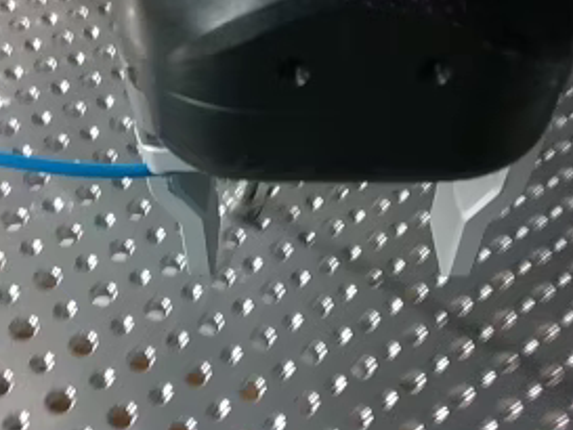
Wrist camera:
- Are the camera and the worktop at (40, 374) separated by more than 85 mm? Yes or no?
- yes
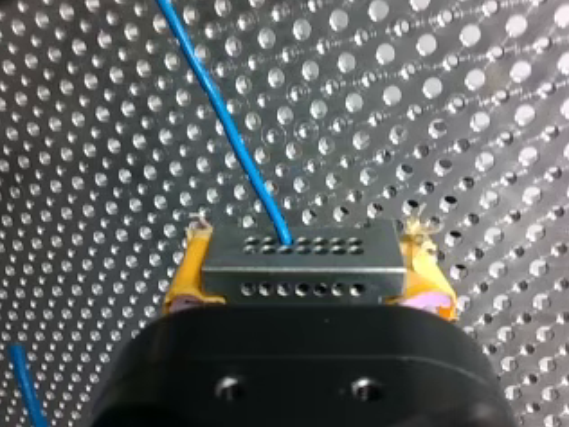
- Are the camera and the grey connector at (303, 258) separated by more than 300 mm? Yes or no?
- no
